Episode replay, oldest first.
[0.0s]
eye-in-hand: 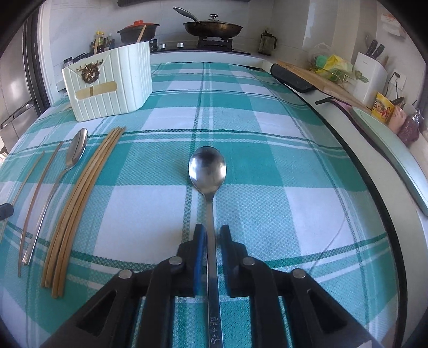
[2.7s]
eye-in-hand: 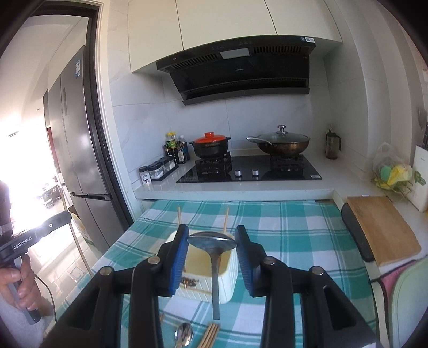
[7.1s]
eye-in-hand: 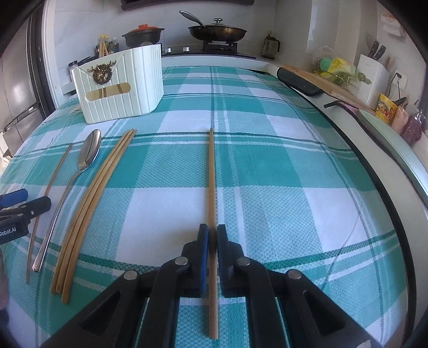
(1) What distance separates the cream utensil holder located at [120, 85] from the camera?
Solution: 0.202 metres
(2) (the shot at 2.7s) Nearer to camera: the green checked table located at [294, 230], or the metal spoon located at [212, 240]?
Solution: the metal spoon
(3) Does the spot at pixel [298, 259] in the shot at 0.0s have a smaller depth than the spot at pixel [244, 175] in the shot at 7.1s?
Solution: yep
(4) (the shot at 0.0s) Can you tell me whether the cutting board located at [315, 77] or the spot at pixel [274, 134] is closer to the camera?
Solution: the spot at pixel [274, 134]
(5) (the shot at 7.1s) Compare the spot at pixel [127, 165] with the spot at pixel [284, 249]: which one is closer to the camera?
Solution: the spot at pixel [284, 249]
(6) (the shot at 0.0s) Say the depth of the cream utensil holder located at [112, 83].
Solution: 0.194 metres
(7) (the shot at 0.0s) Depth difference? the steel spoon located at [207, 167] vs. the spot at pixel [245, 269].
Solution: 0.077 metres
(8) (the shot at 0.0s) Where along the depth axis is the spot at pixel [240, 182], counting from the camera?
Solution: 0.163 metres
